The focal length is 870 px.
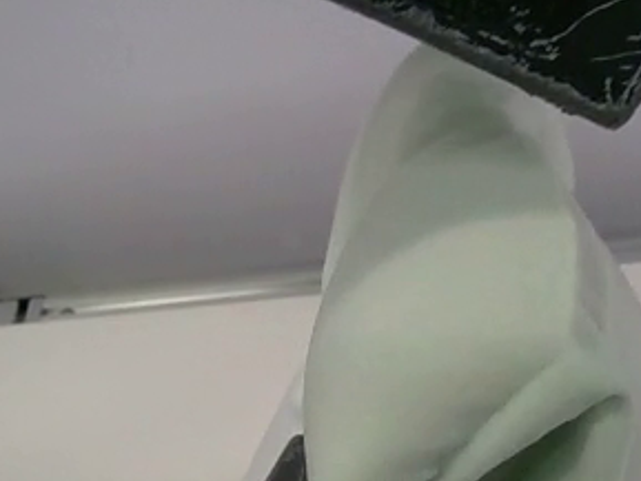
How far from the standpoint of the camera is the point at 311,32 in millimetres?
569

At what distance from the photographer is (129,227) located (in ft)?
2.175

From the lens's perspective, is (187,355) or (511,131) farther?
(187,355)

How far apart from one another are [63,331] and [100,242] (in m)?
0.095

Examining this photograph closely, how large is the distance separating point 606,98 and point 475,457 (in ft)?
0.142

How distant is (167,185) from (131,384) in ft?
0.510

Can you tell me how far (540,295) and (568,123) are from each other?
550 millimetres

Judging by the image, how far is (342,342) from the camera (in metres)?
0.110

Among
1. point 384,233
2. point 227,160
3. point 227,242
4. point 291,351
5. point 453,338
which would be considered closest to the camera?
point 453,338

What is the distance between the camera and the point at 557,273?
0.105 metres

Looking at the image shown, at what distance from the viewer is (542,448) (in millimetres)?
112

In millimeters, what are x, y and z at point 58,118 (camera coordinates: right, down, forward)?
(-174, -80, 600)

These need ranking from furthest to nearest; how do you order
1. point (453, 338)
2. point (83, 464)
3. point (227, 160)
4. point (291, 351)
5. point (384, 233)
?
1. point (227, 160)
2. point (291, 351)
3. point (83, 464)
4. point (384, 233)
5. point (453, 338)

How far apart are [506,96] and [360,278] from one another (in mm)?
42

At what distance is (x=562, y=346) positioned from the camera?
0.320 feet

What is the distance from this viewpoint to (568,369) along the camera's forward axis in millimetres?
97

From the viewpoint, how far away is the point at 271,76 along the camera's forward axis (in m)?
0.588

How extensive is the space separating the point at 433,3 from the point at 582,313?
39 millimetres

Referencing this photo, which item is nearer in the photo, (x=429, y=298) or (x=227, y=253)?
(x=429, y=298)

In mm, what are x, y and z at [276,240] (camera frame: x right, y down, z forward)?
(-34, 1, 678)

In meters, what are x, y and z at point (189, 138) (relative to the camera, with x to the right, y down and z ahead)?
(-0.089, -0.069, 0.615)

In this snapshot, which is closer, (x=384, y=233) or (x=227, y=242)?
(x=384, y=233)

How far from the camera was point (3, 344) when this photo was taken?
23.28 inches
